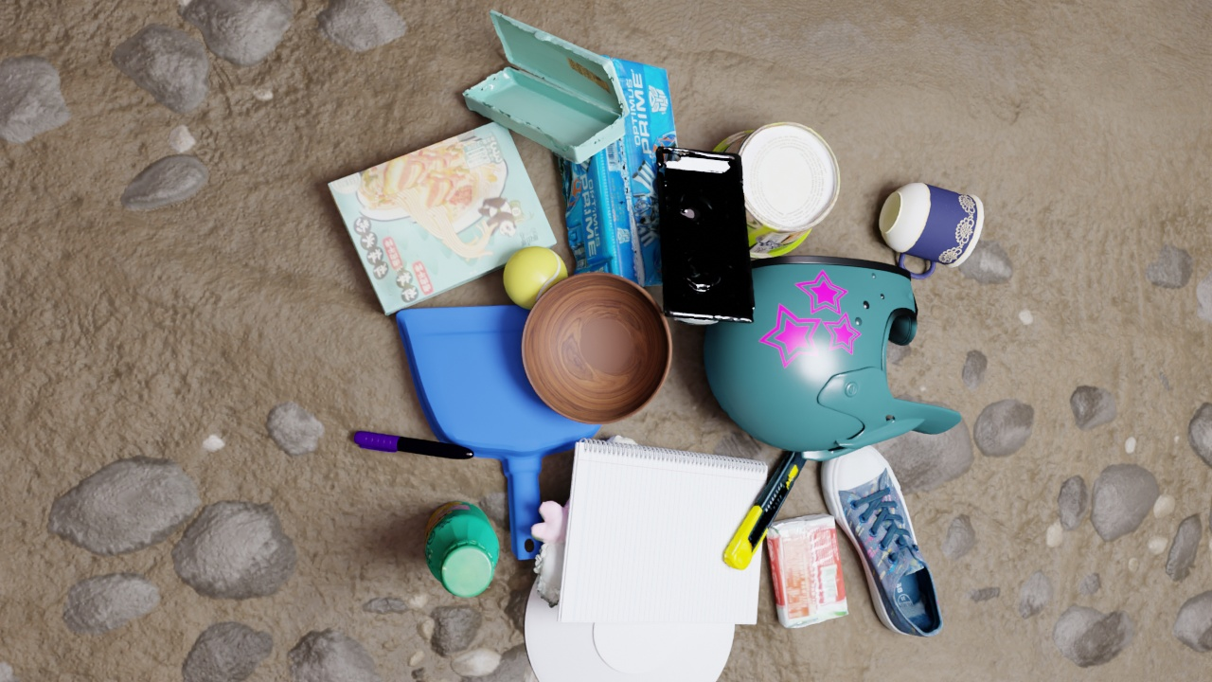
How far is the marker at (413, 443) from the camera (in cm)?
87.2
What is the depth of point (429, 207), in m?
0.88
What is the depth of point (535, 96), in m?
0.82
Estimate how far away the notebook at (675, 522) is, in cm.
90.9
